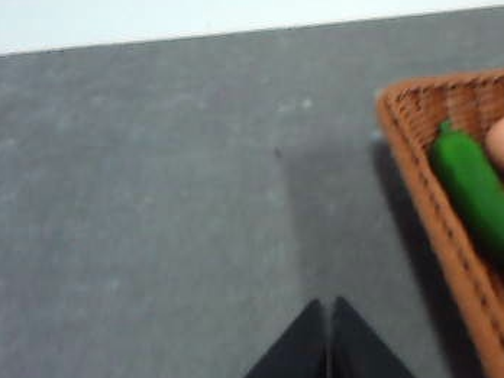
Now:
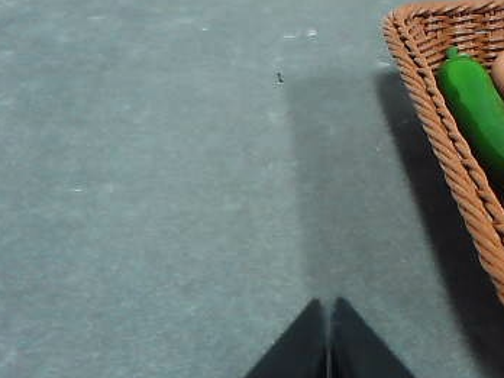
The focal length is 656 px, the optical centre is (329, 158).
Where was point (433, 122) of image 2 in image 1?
[428, 214]
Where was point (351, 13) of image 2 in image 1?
[345, 81]
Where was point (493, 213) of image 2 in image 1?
[491, 315]
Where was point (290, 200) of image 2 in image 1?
[293, 287]
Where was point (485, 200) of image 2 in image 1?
[484, 301]
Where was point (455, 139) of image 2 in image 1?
[451, 231]
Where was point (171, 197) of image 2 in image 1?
[175, 290]
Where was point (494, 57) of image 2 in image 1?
[487, 128]
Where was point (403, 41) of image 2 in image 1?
[395, 123]
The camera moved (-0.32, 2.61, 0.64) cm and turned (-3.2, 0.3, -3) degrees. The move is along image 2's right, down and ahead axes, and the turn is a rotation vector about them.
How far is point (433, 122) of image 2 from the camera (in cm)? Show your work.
In image 1: (428, 214)
Lens distortion: small
Corrected for the turn = (428, 214) rotated by (3.2, -0.3, 3) degrees = (422, 182)
Shift in y = 182 − 122 = 60 px
Pixels from centre = 182 − 158 = 24 px
Depth = (focal length × move down − pixels from centre × move ahead) / shift = (656 × 2.61 − 24 × 0.64) / 60 = (1712.16 − 15.36) / 60 = 1696.8 / 60 = 28.3 cm
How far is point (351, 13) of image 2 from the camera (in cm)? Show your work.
In image 1: (345, 81)
Lens distortion: small
Corrected for the turn = (345, 81) rotated by (3.2, -0.3, 3) degrees = (347, 44)
Shift in y = 44 − 13 = 31 px
Pixels from centre = 44 − 158 = -114 px
Depth = (focal length × move down − pixels from centre × move ahead) / shift = (656 × 2.61 − (-114) × 0.64) / 31 = (1712.16 − (-72.96)) / 31 = 1785.12 / 31 = 57.6 cm
